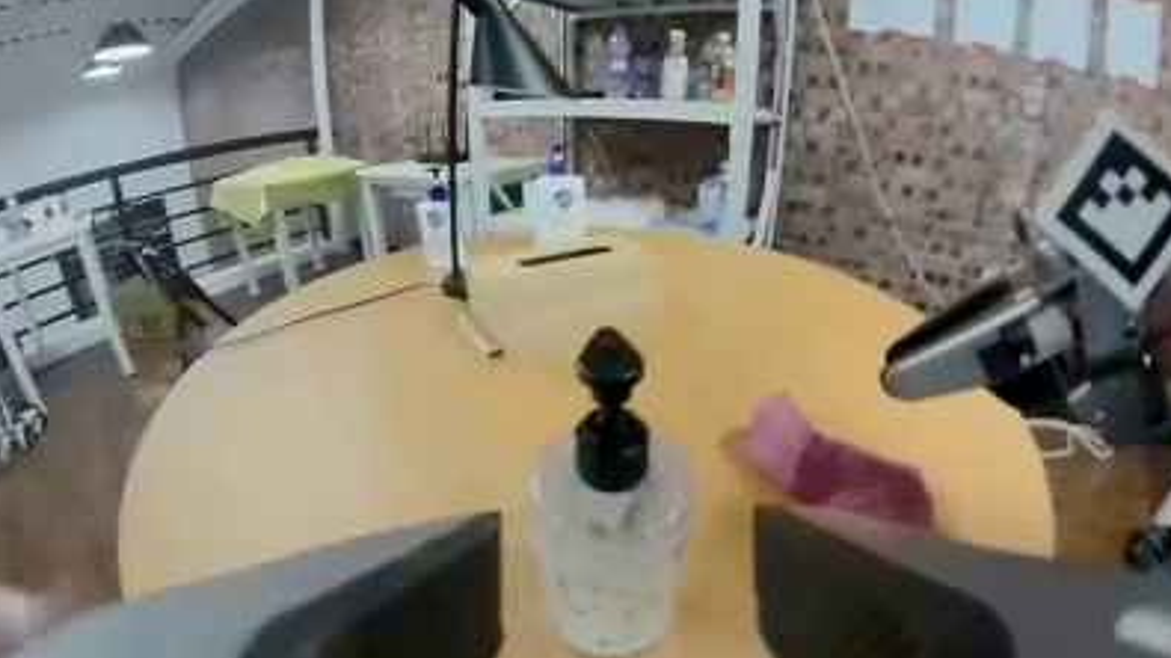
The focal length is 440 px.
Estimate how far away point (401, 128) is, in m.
2.48
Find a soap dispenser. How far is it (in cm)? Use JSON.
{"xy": [612, 537], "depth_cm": 15.3}
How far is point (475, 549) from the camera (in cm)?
7.8
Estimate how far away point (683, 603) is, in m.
0.22
